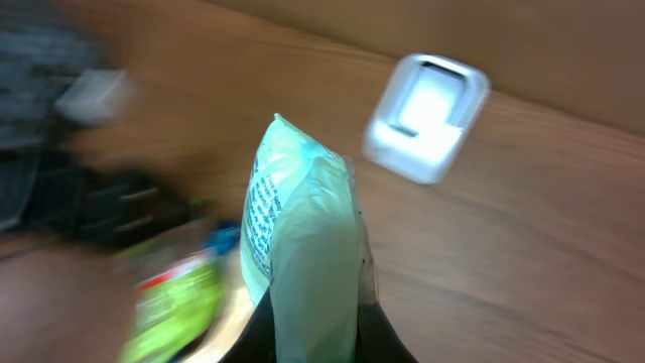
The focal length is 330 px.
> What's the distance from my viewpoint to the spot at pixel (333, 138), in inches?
Roughly 17.6 in.
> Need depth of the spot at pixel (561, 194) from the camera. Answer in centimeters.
The spot at pixel (561, 194) sits about 37.8 cm away.
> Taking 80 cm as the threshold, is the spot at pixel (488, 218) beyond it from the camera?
nope
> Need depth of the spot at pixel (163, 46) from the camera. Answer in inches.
Looks like 22.0 in.
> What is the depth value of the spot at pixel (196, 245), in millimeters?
Maybe 389 mm.
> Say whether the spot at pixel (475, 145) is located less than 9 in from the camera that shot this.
nope
